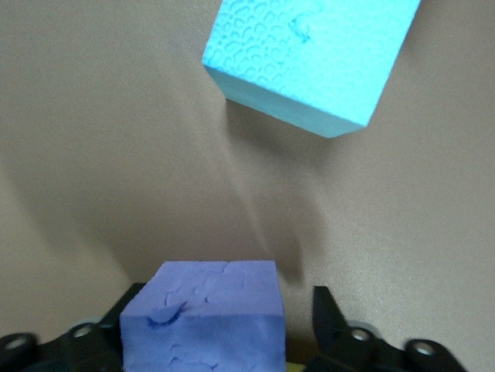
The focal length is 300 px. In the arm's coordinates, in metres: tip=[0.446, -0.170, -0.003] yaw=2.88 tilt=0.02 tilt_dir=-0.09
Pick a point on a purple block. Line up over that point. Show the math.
Purple block: pixel (209, 310)
Where the gripper would land: (231, 302)
Gap right in the image ≈ -0.003 m
Gap up in the image ≈ 0.023 m (measured parallel to the ground, though from here the point appears below the landing spot)
Image right, in the arm's axes = (cos(yaw), sin(yaw)) = (cos(2.88), sin(2.88)) = (-0.966, 0.259)
Image up, in the arm's axes = (-sin(yaw), cos(yaw)) = (-0.259, -0.966)
Move = gap right × image right + gap up × image up = -0.003 × (-0.966, 0.259) + 0.023 × (-0.259, -0.966) = (-0.003, -0.023) m
Goal = tip + move = (0.446, -0.170) + (-0.003, -0.023) = (0.443, -0.193) m
Length of the move = √((-0.003)² + (-0.023)²) = 0.023 m
Lined up before the move (within 0.02 m)? 0.023 ≥ 0.02, so no
